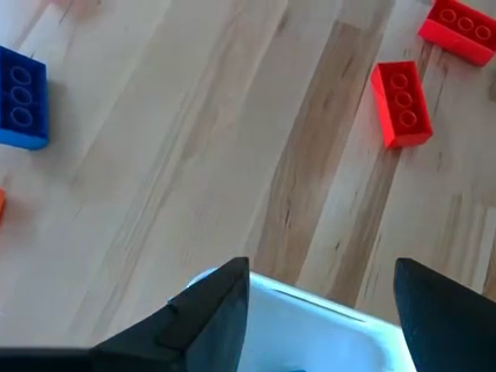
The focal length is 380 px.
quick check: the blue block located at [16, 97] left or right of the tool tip Left for the blue block located at [16, 97].
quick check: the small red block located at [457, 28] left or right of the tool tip Right for the small red block located at [457, 28].
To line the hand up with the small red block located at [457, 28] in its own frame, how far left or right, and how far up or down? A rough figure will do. It's 5 inches to the right and 4 inches up.
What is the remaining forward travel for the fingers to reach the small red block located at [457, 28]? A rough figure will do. Roughly 10 inches.
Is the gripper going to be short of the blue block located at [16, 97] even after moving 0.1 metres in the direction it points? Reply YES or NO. YES
